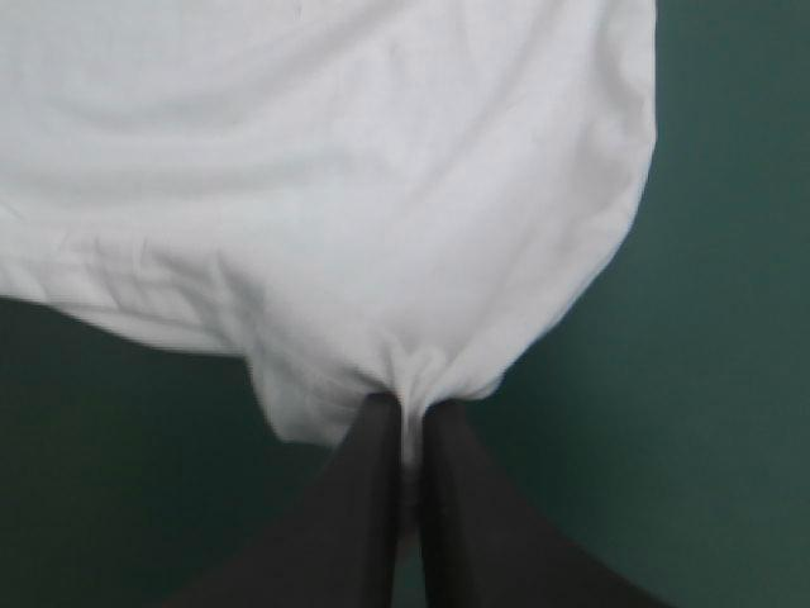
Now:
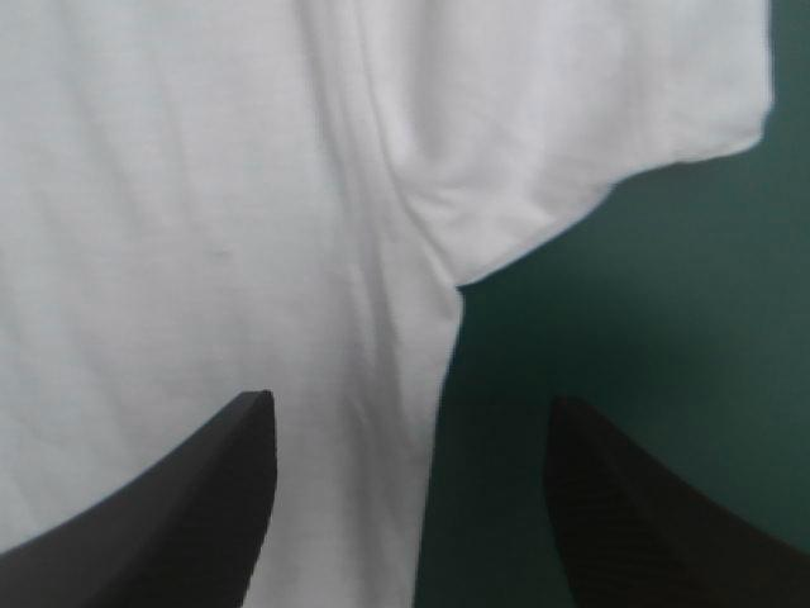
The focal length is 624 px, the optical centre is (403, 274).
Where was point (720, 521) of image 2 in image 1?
on the gripper
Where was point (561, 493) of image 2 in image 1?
on the gripper
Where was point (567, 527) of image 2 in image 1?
on the gripper
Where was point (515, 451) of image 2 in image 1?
out of view
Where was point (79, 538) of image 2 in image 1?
on the gripper
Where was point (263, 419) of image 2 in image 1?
on the gripper
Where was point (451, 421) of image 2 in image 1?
out of view
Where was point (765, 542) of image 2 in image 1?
on the gripper
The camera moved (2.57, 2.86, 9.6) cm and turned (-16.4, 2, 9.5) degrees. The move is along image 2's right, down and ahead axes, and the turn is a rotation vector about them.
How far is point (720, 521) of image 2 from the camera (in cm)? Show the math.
In image 1: it moves with the camera, so can't triangulate
Depth by eye ≈ 7.8 cm
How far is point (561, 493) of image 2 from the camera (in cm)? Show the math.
In image 1: it moves with the camera, so can't triangulate
Depth by eye ≈ 11.1 cm
